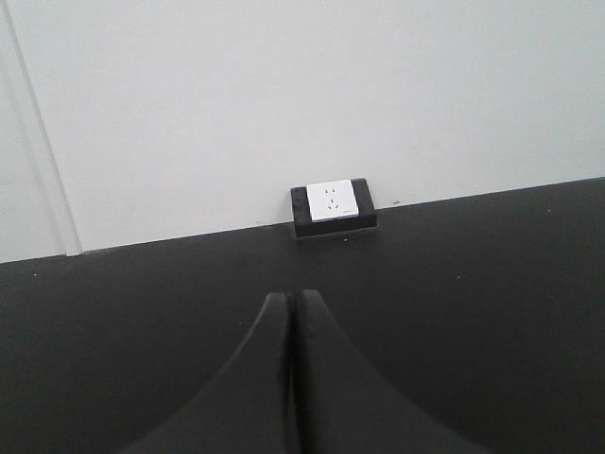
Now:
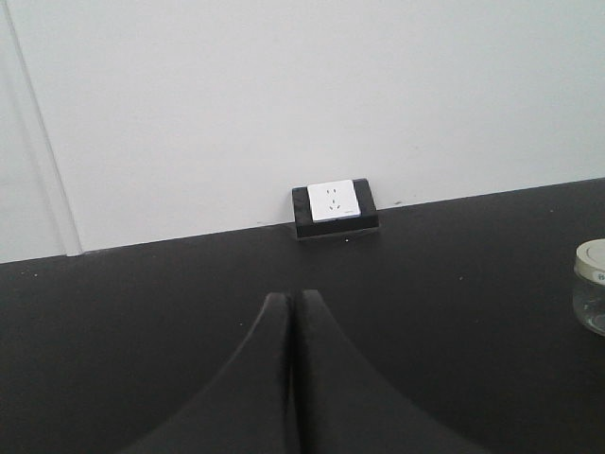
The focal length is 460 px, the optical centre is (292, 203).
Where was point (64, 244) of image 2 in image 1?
[64, 244]
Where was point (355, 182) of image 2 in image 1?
[354, 181]
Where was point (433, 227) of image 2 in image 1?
[431, 227]
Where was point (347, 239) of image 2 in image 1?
[345, 239]
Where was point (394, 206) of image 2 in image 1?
[392, 206]
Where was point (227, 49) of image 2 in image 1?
[226, 50]
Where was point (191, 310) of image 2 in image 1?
[190, 309]
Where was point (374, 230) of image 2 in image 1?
[373, 229]
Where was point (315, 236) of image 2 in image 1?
[314, 236]
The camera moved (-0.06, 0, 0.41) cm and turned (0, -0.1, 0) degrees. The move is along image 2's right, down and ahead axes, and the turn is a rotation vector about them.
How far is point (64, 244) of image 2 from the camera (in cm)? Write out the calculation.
Match in image 1: (64, 244)
Lens distortion: small
Corrected for the turn = (64, 244) rotated by (0, 0.1, 0) degrees = (65, 244)
Shift in x = 65 - 64 = 1 px, too small to triangulate
Estimated depth ≈ 88.2 cm
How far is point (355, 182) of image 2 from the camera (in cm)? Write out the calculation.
Match in image 1: (354, 181)
Lens distortion: small
Corrected for the turn = (354, 181) rotated by (0, 0.1, 0) degrees = (355, 181)
Shift in y = 181 - 182 = -1 px, too small to triangulate
Estimated depth ≈ 85.8 cm
